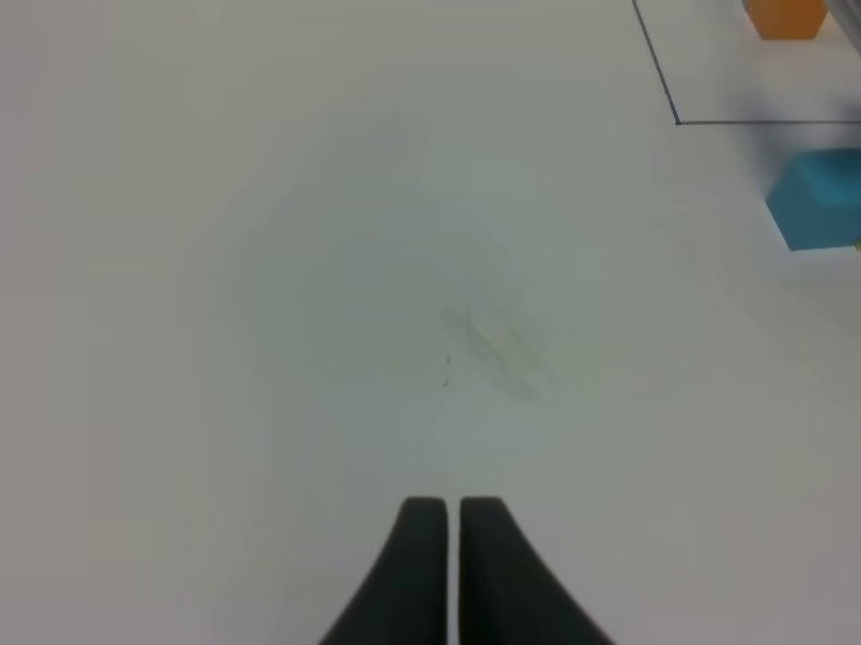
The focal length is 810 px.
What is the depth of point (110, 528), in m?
0.337
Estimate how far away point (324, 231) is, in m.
0.444
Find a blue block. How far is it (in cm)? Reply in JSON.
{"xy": [814, 202], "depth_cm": 43.9}
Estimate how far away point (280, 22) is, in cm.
55.1
